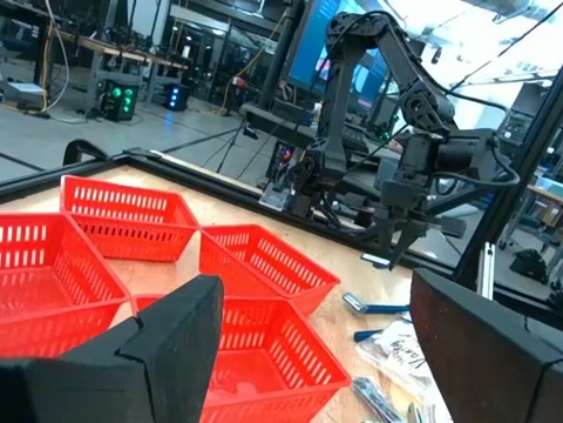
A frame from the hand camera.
### Give the depth of the point at 277,268 relative to the camera. A rough figure will do. Tell me briefly.
I'd say 20 inches.

### Depth estimate for the point at 32,84, please. A rough figure will do. Tell me briefly.
142 inches, roughly.

### Along the viewing direction, how far away is the point at 542,316? A rough figure will do. Tell me briefly.
About 30 inches from the camera.

### Which of these two is further from the camera: the point at 189,182, the point at 190,394? Tell me briefly.
The point at 189,182 is the more distant one.

### Which of these two is further from the camera: the point at 174,101, the point at 79,129? Tell me briefly.
I'd go with the point at 174,101.

### How far does the point at 542,316 sit from the point at 277,268? A rough figure will do. Tell me briefly.
About 24 inches.

